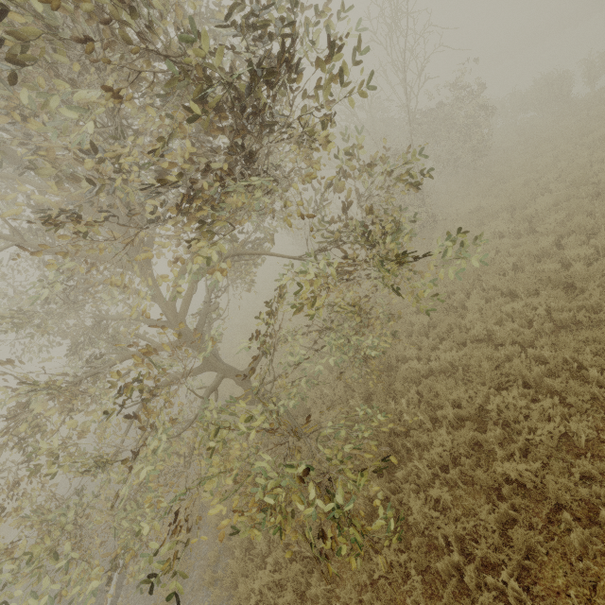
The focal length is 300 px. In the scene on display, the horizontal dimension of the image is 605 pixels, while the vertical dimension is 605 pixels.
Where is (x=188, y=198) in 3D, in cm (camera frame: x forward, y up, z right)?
(321, 110, -121)

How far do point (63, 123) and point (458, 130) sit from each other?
18.1 meters

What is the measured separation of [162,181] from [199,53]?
3.39 feet

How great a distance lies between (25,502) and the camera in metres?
5.45

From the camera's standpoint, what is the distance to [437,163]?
16344 mm

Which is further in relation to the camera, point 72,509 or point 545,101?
point 545,101

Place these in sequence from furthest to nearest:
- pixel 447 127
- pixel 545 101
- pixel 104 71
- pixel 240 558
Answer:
pixel 545 101
pixel 447 127
pixel 240 558
pixel 104 71

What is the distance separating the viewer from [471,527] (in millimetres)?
4938

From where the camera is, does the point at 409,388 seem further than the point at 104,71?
Yes

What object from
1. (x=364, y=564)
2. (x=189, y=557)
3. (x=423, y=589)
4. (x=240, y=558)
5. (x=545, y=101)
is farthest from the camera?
(x=545, y=101)

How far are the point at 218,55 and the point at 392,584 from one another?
778 centimetres

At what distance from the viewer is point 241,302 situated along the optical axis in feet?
73.3

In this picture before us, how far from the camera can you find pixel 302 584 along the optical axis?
19.2 feet

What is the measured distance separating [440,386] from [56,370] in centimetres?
3385

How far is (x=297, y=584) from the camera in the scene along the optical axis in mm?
5816

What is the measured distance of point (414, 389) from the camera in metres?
7.50

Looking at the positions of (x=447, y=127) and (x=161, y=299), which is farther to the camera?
(x=447, y=127)

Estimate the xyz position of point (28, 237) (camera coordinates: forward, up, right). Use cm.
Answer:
(707, 151, -640)

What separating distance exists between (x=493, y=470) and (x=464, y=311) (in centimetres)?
451

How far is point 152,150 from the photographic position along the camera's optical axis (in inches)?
109

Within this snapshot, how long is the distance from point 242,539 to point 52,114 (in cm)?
880

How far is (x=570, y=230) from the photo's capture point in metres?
9.15

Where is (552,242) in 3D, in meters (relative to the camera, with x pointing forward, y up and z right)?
(9.23, 1.83, 7.63)
